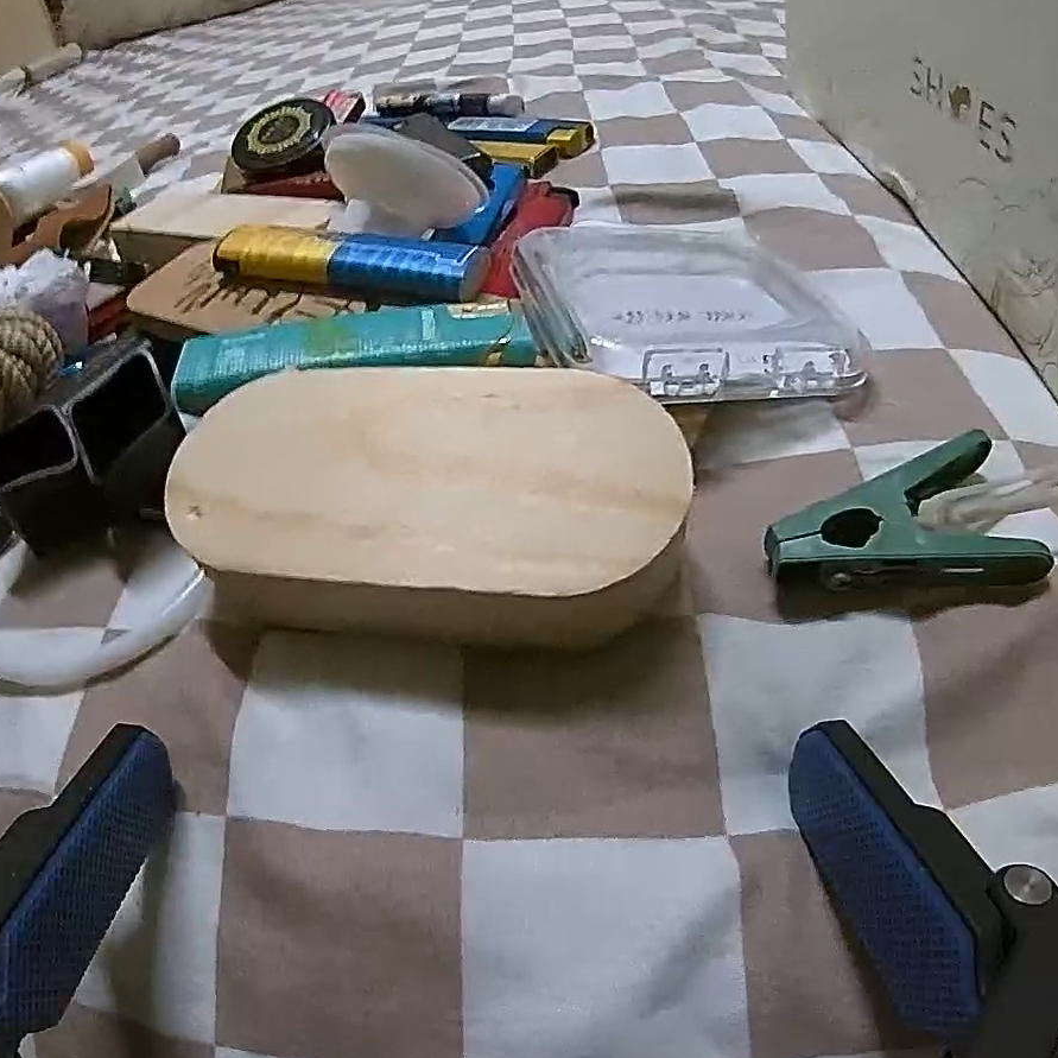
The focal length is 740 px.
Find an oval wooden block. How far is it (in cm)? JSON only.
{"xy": [453, 504], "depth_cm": 11.2}
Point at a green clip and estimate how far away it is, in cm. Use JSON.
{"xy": [862, 536], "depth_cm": 11.5}
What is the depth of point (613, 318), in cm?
15.5
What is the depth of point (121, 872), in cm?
8.7
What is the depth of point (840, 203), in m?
0.21
